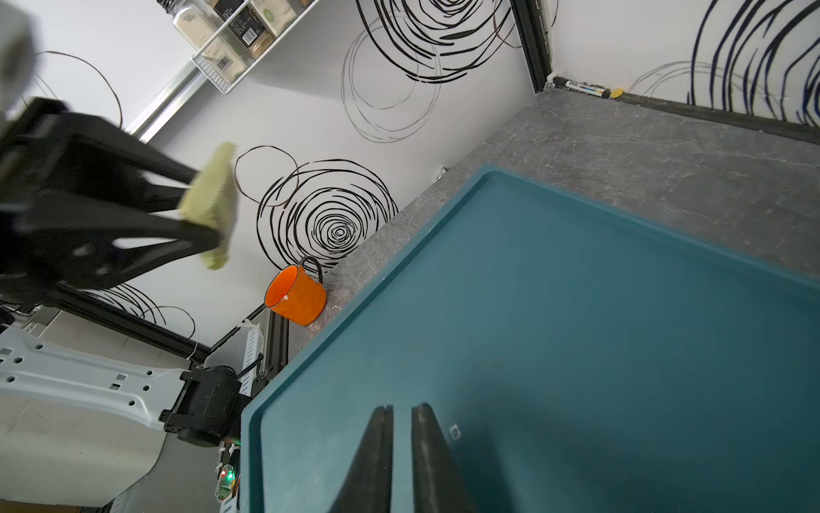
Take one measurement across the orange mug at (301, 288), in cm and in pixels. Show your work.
Actual span: about 11.1 cm
Opposite edges: (277, 274), (325, 303)
Span in the image = sqrt((325 - 277)^2 + (303 - 274)^2) = 56 px
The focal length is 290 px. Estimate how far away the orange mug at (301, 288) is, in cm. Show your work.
Depth = focal length * actual span / span in the image = 290 * 11.1 / 56 = 57.5 cm
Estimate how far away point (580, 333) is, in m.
0.099
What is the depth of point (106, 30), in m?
0.407
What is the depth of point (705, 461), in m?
0.068
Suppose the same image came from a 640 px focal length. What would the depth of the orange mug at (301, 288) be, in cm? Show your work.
Depth = focal length * actual span / span in the image = 640 * 11.1 / 56 = 126.9 cm
